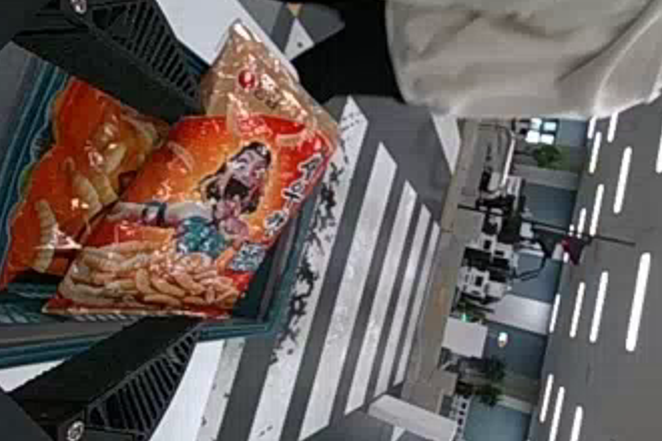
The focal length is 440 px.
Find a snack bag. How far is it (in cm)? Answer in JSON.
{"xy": [173, 251], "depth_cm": 32.0}
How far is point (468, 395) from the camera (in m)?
12.724
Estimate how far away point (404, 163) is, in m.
4.047
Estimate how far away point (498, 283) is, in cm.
930.0
